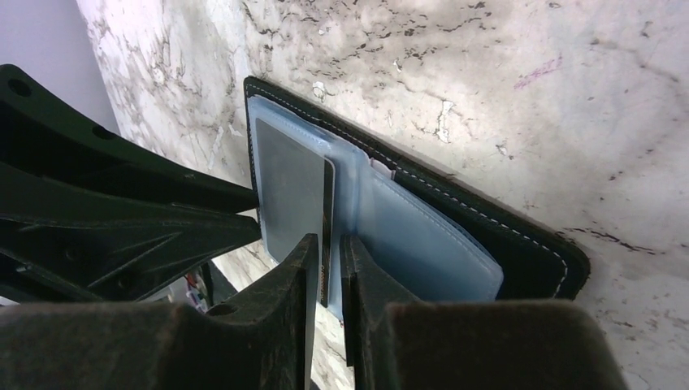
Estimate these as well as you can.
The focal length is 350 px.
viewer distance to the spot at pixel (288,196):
16.4 cm
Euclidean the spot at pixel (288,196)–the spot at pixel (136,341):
13.4 cm
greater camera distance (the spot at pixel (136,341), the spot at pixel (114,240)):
The spot at pixel (114,240)
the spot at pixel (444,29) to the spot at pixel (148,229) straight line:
14.8 cm
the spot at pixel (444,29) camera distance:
9.1 cm
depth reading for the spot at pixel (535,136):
8.2 cm
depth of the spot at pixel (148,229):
16.1 cm
